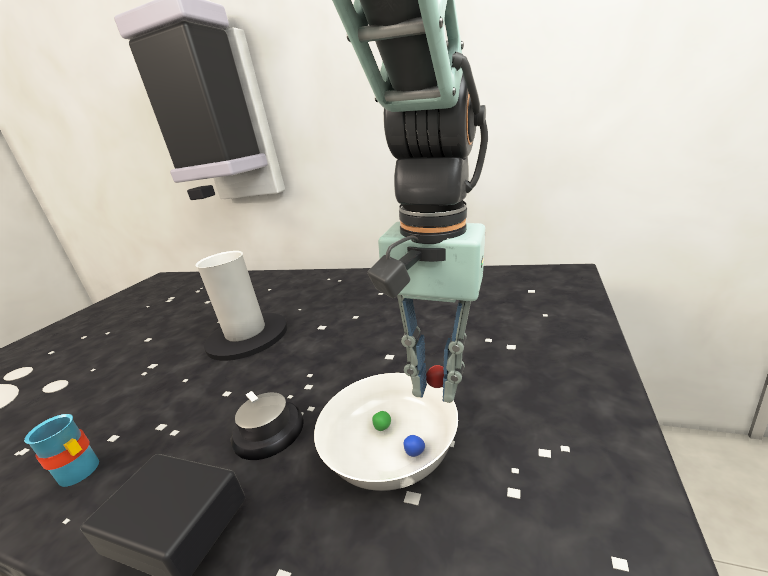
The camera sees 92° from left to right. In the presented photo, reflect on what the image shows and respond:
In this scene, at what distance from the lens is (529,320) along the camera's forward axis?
753 mm

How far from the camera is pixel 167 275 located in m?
1.449

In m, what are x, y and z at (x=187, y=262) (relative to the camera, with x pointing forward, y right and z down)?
(1.756, -0.927, -0.120)

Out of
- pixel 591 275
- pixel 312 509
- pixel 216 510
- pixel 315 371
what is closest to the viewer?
pixel 216 510

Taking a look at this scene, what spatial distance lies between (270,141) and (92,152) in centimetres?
94.8

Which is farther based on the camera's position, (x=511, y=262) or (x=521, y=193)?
(x=511, y=262)

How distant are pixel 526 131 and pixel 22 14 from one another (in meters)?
1.965

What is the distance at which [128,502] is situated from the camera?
41.0 centimetres

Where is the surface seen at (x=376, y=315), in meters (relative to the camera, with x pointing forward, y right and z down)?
(0.876, -0.018, 0.065)

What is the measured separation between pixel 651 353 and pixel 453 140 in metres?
1.290

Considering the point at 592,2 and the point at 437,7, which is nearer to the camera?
the point at 437,7

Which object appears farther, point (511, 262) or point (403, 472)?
point (511, 262)

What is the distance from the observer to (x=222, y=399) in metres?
0.675

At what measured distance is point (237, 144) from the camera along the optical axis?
47.47 inches

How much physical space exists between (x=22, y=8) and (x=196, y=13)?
1014 millimetres

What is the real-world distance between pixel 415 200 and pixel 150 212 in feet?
5.816

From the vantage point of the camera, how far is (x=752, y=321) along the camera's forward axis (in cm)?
108.8

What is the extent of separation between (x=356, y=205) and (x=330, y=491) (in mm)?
1035

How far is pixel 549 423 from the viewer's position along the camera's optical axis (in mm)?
511

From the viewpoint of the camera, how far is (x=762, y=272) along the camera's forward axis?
1.028 m

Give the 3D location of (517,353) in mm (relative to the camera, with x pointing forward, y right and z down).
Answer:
(662, 238, 117)

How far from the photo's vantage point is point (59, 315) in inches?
79.06

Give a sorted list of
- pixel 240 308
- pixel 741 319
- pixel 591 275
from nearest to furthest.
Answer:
pixel 240 308, pixel 591 275, pixel 741 319
